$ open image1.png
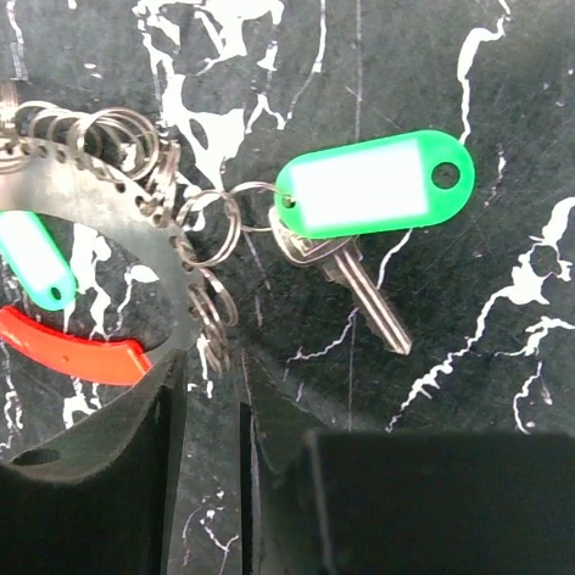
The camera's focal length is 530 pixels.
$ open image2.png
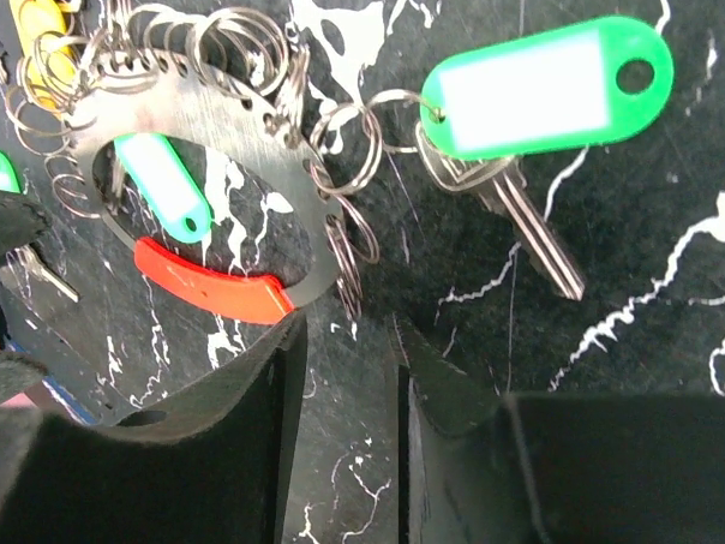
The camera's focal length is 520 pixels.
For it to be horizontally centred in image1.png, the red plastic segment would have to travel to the right.
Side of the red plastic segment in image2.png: left.
